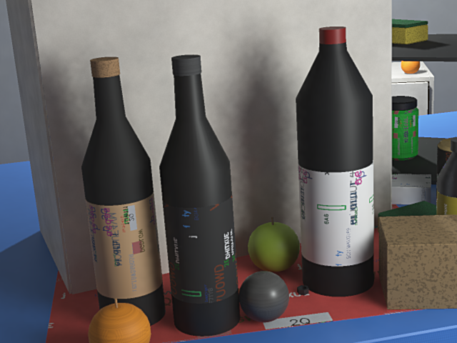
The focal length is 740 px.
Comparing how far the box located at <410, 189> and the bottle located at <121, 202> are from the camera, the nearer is the bottle.
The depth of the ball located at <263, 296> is 807 millimeters.
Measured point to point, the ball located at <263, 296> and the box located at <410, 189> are 439 millimeters apart.
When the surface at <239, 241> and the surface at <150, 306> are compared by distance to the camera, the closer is the surface at <150, 306>.
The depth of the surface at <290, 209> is 1026 millimeters.
